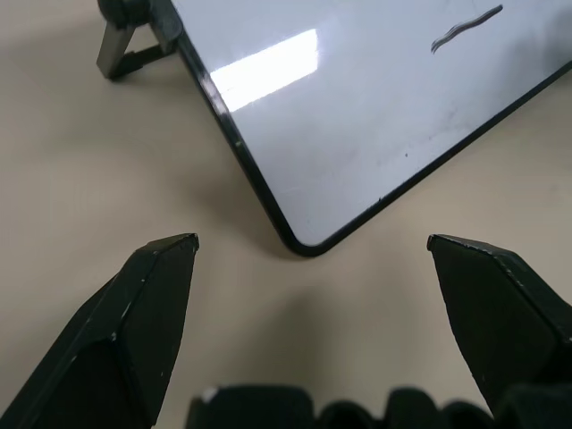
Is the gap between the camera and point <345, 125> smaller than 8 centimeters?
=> no
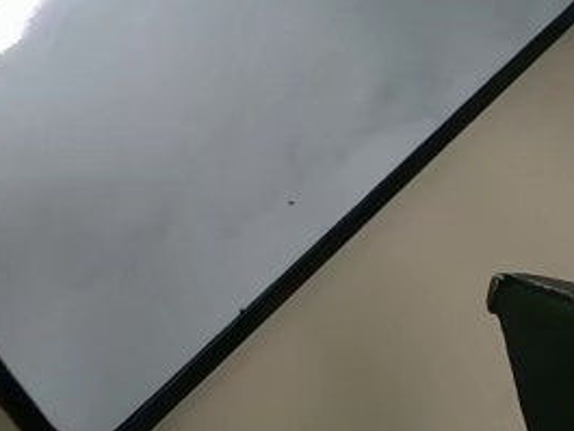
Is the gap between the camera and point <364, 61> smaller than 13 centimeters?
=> no
